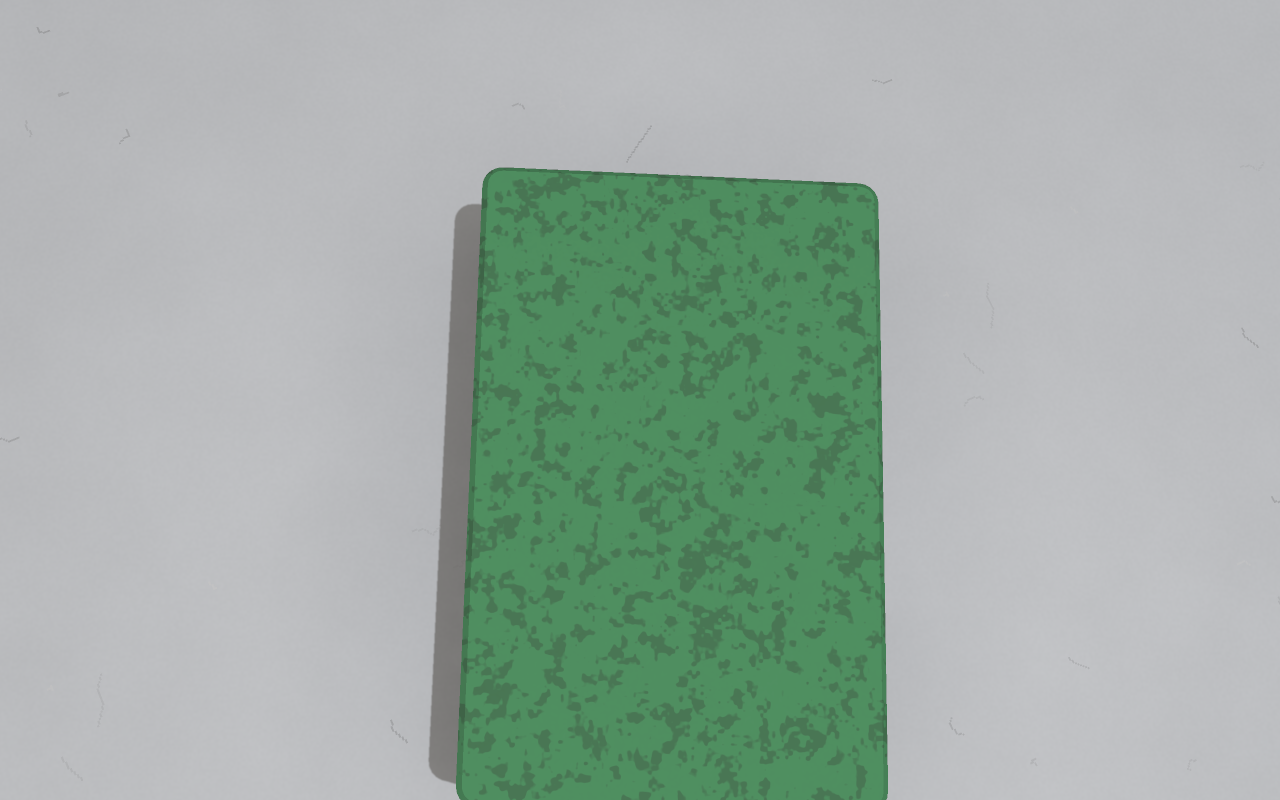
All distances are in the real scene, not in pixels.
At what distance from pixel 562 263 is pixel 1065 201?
0.110m

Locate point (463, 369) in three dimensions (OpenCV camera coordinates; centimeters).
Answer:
(-3.4, -0.6, 25.7)

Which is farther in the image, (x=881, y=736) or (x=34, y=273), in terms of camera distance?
(x=34, y=273)

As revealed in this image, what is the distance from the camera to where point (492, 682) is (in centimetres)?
21.6

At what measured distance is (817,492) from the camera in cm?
22.7

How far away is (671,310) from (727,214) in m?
0.020

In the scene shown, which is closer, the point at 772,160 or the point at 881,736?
the point at 881,736

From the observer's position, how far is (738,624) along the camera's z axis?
0.726 feet

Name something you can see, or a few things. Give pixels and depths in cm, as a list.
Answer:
- sponge (675,492): 22.5 cm

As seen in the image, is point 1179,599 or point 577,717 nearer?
point 577,717

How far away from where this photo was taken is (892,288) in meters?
0.267

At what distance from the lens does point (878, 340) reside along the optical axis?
0.764 feet

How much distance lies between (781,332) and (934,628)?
2.64 inches

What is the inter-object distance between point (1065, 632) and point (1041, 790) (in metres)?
0.030

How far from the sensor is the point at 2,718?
0.783 ft

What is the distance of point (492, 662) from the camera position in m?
0.217

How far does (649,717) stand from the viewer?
0.217 meters

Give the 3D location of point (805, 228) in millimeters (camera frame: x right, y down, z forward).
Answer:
(29, -30, 235)
